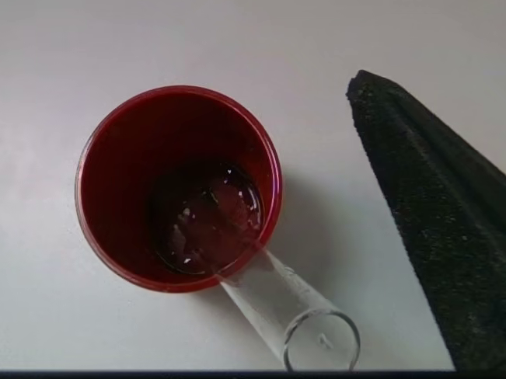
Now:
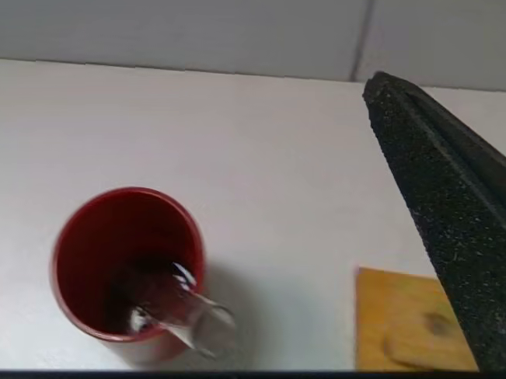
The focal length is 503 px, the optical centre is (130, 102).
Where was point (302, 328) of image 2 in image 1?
[386, 252]
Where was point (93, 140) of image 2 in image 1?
[128, 15]
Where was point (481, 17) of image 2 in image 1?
out of view
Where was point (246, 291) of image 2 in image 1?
[317, 206]
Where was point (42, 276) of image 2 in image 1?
[70, 178]
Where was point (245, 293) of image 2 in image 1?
[315, 207]
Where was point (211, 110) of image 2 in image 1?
out of view
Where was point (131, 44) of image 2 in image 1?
out of view
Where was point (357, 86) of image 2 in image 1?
out of view
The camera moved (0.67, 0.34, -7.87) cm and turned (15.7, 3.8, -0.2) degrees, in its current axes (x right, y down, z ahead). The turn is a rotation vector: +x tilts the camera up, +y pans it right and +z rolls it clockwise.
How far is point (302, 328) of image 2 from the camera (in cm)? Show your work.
Same point in image 1: (386, 252)
Lens distortion: small
With the camera's turn undone = (386, 252) rotated by (-15.7, -3.8, 0.2) degrees = (374, 413)
Shift in y = 413 - 328 = 85 px
Pixels from centre = 413 - 102 = 311 px
Depth = (focal length · move down - pixels from centre · move ahead) / shift = (503 · 0.34 - 311 · (-7.87)) / 85 = (171.02 - (-2447.57)) / 85 = 2618.59 / 85 = 30.8 cm
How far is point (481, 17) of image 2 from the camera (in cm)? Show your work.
Same point in image 1: out of view, so can't triangulate
Depth by eye ≈ 32.7 cm
